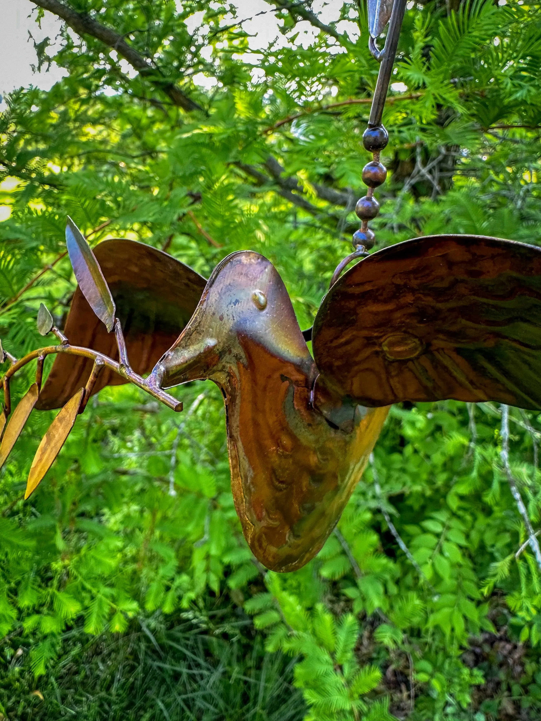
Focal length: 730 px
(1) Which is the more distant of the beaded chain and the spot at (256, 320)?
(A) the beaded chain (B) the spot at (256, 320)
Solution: A
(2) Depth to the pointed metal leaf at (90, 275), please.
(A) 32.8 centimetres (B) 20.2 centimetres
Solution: A
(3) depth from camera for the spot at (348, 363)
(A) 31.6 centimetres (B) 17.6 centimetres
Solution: A
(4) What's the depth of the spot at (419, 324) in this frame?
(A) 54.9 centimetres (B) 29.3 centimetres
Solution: B
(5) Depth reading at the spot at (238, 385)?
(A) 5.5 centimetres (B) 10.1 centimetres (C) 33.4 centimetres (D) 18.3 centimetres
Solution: C
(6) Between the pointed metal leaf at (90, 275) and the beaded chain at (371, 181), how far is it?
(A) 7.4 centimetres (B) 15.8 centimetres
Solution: B
